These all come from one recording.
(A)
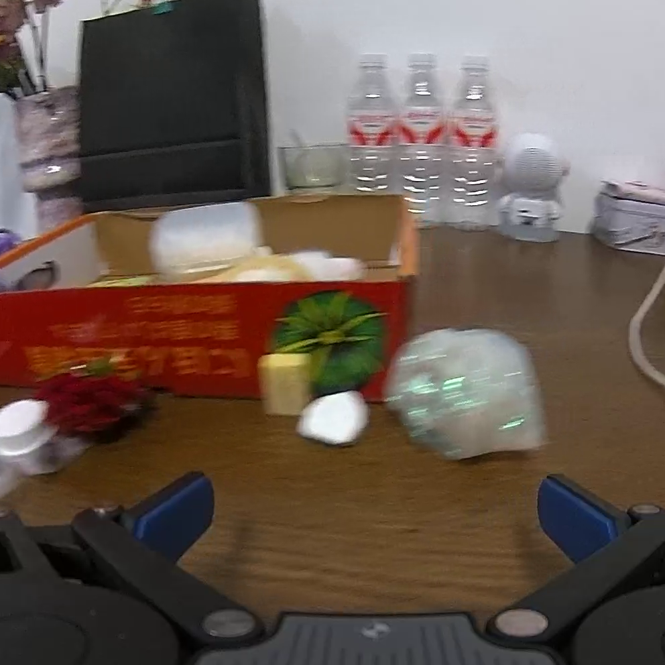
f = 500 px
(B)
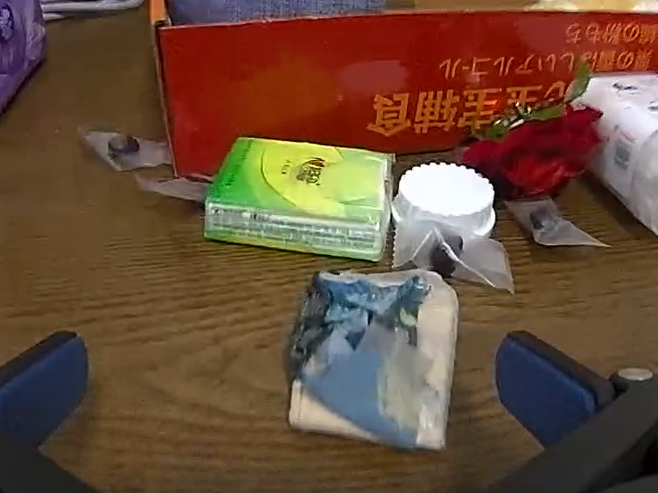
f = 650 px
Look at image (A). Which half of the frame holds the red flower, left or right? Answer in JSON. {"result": "left"}
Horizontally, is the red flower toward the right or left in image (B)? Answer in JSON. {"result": "right"}
